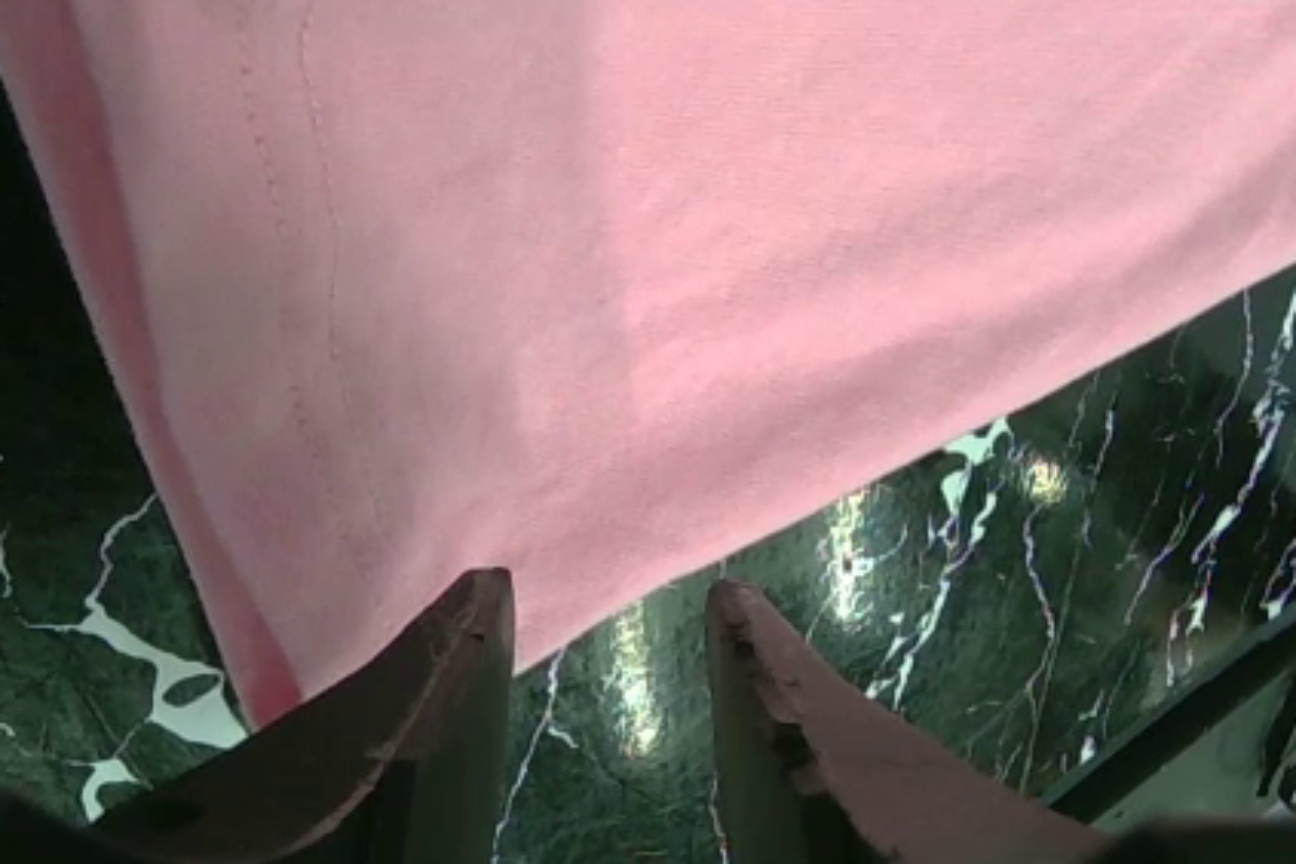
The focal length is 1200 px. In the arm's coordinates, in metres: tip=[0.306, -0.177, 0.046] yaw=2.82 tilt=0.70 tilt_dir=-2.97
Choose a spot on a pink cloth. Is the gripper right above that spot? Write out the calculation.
Pink cloth: at (589, 127)
Going straight down, the gripper lands at: (488, 501)
Gap right in the picture ≈ 0.014 m
Gap up in the picture ≈ 0.052 m
Picture right, in the arm's axes = (cos(yaw), sin(yaw)) = (cos(2.82), sin(2.82)) = (-0.949, 0.316)
Picture up, in the arm's axes = (-sin(yaw), cos(yaw)) = (-0.316, -0.949)
Move = gap right × picture right + gap up × picture up = 0.014 × (-0.949, 0.316) + 0.052 × (-0.316, -0.949) = (-0.030, -0.045) m
New position = tip + move = (0.306, -0.177) + (-0.030, -0.045) = (0.276, -0.222) m
Distance to move = √((-0.030)² + (-0.045)²) = 0.054 m
Lined up (within 0.02 m)? 0.054 ≥ 0.02, so no
